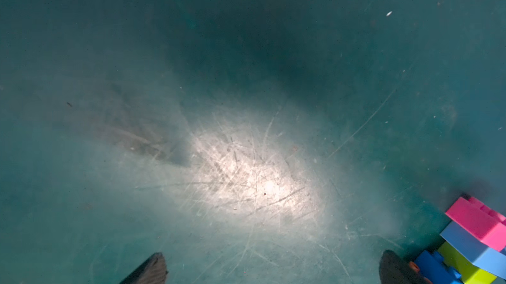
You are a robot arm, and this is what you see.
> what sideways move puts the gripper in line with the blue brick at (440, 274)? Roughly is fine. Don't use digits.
One hundred fifty-three millimetres right
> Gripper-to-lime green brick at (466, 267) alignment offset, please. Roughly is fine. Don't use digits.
One hundred seventy-four millimetres right, then one hundred two millimetres down
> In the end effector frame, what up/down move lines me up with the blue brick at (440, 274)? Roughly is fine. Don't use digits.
One hundred eleven millimetres down
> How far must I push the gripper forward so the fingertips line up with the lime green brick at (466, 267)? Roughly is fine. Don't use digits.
Fifty-five millimetres
